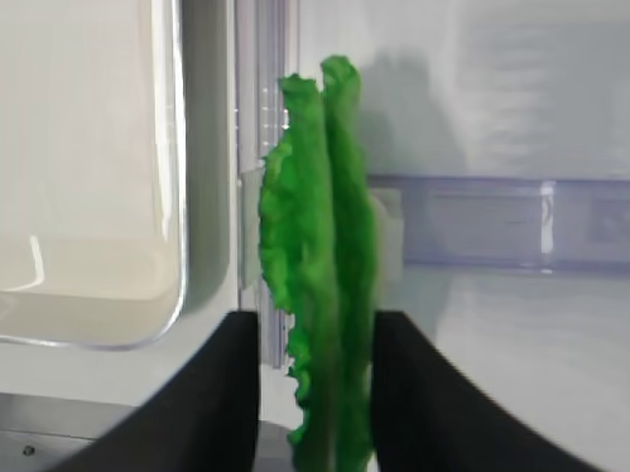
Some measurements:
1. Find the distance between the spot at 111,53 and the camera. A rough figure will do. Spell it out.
Nine inches
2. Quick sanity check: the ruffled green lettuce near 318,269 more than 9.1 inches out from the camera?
No
